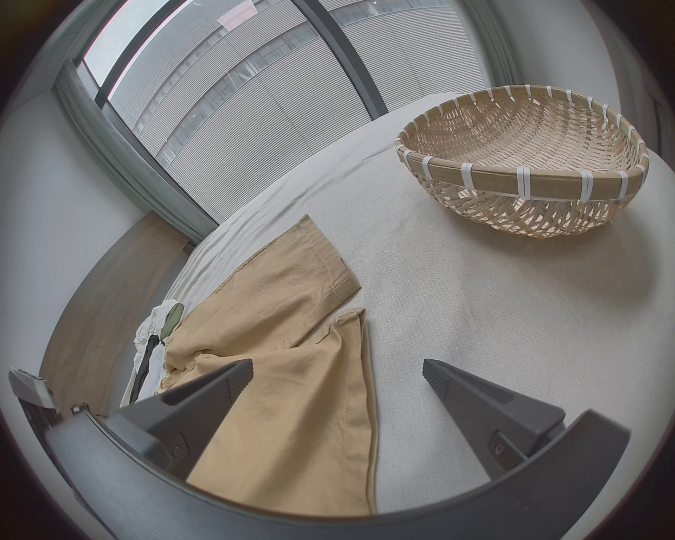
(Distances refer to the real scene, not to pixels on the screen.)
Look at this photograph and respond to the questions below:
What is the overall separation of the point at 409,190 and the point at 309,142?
1.059 meters

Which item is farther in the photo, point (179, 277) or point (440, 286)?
point (179, 277)

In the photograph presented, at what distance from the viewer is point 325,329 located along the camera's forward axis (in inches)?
6.40

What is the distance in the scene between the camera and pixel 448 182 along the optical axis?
0.348 feet

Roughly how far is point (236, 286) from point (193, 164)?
1.237 meters

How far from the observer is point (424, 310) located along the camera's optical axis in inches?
4.88

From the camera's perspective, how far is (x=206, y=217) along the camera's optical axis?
1124 mm

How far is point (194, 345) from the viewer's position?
0.210m

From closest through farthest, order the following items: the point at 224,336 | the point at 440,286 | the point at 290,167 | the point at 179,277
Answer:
the point at 440,286, the point at 224,336, the point at 179,277, the point at 290,167

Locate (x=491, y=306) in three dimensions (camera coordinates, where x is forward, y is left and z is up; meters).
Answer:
(0.098, -0.104, -0.023)

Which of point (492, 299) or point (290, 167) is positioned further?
point (290, 167)

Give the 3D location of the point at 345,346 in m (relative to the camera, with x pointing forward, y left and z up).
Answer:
(0.131, -0.007, -0.057)

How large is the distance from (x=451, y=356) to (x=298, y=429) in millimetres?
115

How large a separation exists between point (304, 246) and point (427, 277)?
0.193 m

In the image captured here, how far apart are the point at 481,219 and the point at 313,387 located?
17.8 cm

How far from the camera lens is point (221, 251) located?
0.566 metres

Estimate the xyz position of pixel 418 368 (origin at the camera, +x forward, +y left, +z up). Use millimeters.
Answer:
(102, -53, -62)

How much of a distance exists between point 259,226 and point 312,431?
487 mm

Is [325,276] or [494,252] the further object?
[325,276]

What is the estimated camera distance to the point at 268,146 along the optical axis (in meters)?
0.962

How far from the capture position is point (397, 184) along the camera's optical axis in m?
0.254

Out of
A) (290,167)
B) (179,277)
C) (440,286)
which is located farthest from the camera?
(290,167)

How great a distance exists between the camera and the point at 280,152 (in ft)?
3.273
